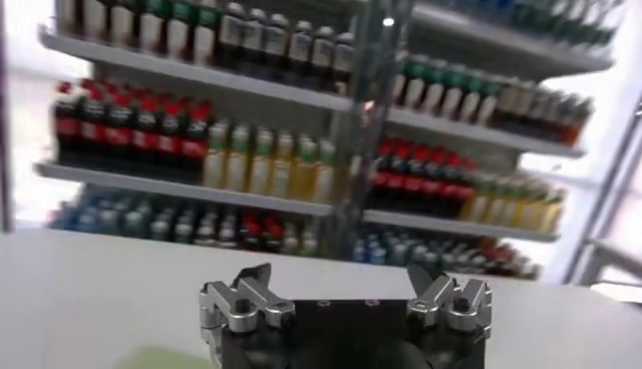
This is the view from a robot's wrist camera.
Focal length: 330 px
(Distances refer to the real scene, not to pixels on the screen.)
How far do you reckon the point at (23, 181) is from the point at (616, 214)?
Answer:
346 centimeters.
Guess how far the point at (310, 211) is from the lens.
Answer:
112 centimeters.
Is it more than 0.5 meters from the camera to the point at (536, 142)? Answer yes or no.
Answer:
Yes.
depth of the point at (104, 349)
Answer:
33 centimeters.
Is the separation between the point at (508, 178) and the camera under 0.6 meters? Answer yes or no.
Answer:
No.
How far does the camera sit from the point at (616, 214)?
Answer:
222 centimeters.
